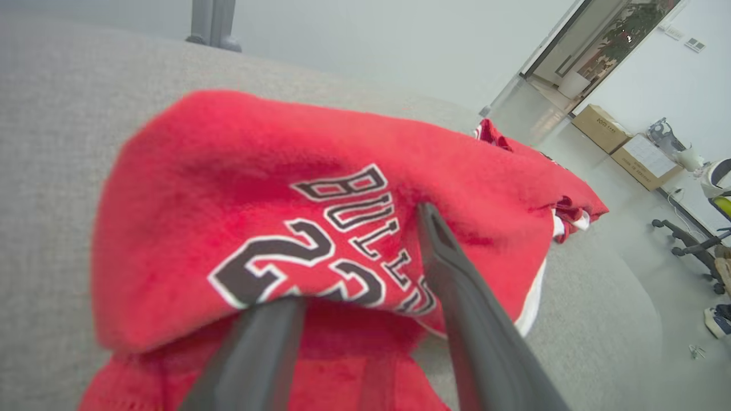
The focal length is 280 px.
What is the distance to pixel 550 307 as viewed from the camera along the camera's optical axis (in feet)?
0.735

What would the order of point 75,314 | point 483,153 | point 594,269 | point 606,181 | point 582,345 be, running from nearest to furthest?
1. point 75,314
2. point 483,153
3. point 582,345
4. point 594,269
5. point 606,181

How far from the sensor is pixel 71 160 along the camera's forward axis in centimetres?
12.5

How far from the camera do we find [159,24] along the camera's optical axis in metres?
0.466

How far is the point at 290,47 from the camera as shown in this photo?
61.2 cm

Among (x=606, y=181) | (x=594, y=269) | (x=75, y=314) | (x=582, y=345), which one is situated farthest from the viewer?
(x=606, y=181)

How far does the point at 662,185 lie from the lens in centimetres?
271.5

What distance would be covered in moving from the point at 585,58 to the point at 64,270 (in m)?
5.180

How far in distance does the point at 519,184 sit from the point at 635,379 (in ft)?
0.782

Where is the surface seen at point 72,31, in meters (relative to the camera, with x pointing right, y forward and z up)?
(-0.219, 0.191, 0.122)

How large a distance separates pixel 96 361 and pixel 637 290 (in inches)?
20.19

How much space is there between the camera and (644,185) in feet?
9.374

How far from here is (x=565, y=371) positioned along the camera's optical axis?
19.2 cm

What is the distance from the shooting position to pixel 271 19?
1.812 ft

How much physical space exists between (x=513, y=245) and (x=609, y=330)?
212mm

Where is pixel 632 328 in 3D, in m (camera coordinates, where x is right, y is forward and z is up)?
(0.281, 0.279, -0.142)

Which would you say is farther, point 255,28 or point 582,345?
point 255,28

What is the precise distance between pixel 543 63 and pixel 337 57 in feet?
15.304

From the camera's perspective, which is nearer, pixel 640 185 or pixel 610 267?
pixel 610 267

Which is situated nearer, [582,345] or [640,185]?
[582,345]

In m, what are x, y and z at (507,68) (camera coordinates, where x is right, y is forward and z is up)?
(0.502, 0.978, 0.453)

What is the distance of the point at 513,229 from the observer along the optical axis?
14.8cm

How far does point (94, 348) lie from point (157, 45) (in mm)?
241
